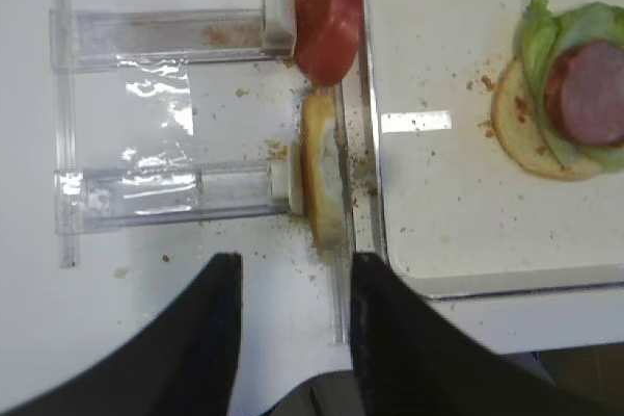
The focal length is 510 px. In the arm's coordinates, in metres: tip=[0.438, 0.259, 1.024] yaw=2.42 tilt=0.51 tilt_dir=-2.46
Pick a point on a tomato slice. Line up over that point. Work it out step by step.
Tomato slice: pixel (330, 8)
Going straight down, the gripper lands at: (263, 255)
Gap right in the picture ≈ 0.036 m
Gap up in the picture ≈ 0.139 m
Picture right, in the arm's axes = (cos(yaw), sin(yaw)) = (cos(2.42), sin(2.42)) = (-0.751, 0.661)
Picture up, in the arm's axes = (-sin(yaw), cos(yaw)) = (-0.661, -0.751)
Move = gap right * picture right + gap up * picture up = 0.036 * (-0.751, 0.661) + 0.139 * (-0.661, -0.751) = (-0.119, -0.081) m
Target = tip + move = (0.438, 0.259) + (-0.119, -0.081) = (0.319, 0.178) m
Length of the move = sqrt((-0.119)^2 + (-0.081)^2) = 0.144 m
Lined up before the move (within 0.02 m)? 0.144 >= 0.02, so no
